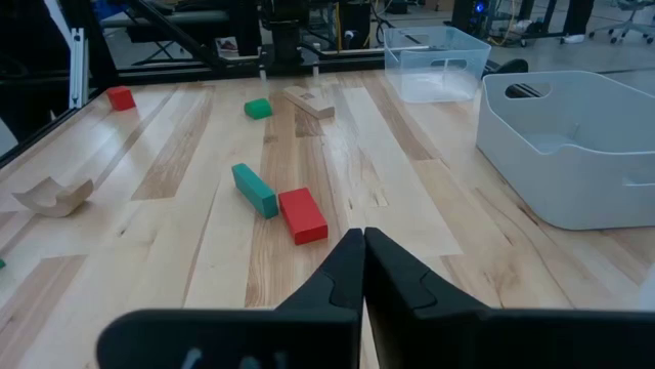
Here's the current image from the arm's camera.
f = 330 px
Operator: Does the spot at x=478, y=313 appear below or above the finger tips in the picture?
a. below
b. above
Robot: a
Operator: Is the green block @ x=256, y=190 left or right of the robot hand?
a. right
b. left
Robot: b
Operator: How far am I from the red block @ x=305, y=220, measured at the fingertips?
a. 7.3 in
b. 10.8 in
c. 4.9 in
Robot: a
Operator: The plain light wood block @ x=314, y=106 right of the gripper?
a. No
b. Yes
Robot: a
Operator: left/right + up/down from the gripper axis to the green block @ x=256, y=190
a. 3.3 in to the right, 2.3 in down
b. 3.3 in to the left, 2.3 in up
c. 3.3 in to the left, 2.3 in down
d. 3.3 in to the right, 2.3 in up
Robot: c
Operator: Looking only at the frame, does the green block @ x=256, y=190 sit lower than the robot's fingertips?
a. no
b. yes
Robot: a
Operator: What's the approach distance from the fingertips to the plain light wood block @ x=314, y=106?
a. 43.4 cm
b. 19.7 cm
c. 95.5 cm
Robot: a
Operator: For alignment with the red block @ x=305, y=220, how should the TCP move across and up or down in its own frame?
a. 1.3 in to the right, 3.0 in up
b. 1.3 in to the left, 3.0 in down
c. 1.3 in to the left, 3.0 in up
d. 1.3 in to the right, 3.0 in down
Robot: b
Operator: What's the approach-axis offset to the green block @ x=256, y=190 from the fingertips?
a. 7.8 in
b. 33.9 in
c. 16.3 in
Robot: a
